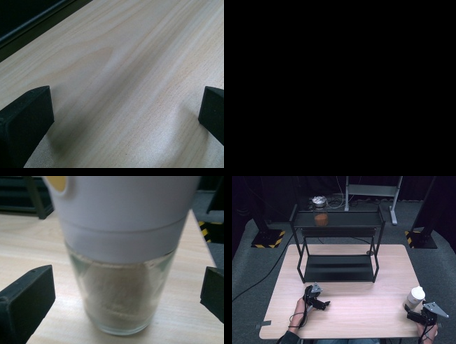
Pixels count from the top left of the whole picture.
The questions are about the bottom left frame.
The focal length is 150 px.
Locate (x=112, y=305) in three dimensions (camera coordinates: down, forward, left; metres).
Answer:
(0.032, 0.106, 0.000)

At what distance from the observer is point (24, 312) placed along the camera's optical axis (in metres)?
0.067

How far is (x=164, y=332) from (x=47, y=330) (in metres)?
0.120

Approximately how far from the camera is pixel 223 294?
78mm

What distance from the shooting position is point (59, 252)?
24.6cm

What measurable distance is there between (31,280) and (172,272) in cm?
18.6

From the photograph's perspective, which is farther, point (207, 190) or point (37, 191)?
point (207, 190)

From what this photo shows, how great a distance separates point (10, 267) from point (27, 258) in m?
0.027

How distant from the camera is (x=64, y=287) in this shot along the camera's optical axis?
196 mm

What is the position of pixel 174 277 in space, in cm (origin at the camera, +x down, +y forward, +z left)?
(2.3, 20.6, -8.4)

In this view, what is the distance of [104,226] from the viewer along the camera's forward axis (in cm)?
6.4

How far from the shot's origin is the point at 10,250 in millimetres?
251

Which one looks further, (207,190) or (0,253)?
(207,190)

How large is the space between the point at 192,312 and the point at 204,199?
2308 mm

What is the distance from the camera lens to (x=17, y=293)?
0.063 m

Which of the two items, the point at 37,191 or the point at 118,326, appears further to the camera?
the point at 37,191

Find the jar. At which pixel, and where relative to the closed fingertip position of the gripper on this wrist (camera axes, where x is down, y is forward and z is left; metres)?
(121, 281), offset (0.004, -0.024, 0.004)

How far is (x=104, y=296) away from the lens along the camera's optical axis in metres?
0.100
